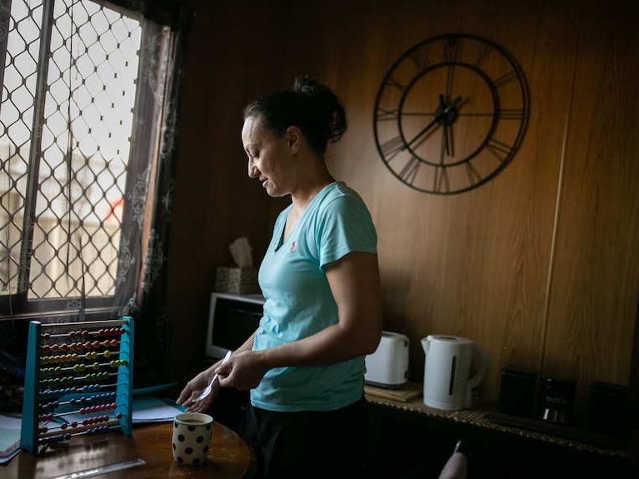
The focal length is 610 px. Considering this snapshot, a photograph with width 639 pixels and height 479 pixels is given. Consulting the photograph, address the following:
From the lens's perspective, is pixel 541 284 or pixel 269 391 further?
pixel 541 284

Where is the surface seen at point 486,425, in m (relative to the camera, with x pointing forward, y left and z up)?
(2.24, -0.61, -0.68)

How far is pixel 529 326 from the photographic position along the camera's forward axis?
8.44 feet

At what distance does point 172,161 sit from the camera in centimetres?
256

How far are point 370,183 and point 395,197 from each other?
0.16 m

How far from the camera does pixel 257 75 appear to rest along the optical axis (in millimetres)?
3122

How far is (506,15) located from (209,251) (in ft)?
5.69

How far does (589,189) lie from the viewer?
2471 millimetres

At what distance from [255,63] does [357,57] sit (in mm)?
523

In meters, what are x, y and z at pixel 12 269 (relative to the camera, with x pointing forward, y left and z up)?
(2.05, 1.03, -0.10)

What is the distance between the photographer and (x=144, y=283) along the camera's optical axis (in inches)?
98.5

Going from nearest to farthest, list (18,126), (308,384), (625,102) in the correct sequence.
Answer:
(308,384), (18,126), (625,102)

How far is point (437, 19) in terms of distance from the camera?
283 centimetres

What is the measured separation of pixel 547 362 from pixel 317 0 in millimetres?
2129

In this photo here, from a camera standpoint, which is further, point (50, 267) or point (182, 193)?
point (182, 193)

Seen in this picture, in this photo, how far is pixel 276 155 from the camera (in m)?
1.43

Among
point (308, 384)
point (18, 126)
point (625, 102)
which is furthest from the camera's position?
point (625, 102)

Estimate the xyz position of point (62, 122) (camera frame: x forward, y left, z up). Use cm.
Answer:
(217, 91, 41)

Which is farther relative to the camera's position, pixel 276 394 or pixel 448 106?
pixel 448 106

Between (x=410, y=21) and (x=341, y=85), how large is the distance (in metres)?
0.46

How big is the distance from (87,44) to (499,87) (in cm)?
171

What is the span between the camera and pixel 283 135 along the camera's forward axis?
1.41 m

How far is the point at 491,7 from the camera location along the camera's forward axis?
271 centimetres
